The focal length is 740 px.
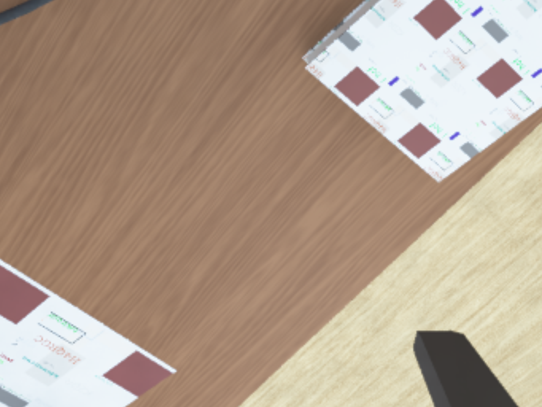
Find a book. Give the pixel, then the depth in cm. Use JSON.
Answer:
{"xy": [512, 0], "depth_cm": 40.1}

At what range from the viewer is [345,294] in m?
0.544

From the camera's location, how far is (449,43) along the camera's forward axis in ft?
1.355

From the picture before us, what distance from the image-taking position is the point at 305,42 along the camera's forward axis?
16.35 inches

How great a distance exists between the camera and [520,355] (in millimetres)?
1833

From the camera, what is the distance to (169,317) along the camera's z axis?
0.541 m

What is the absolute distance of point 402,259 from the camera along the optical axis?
160.6 cm

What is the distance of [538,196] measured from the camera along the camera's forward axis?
1.536 meters
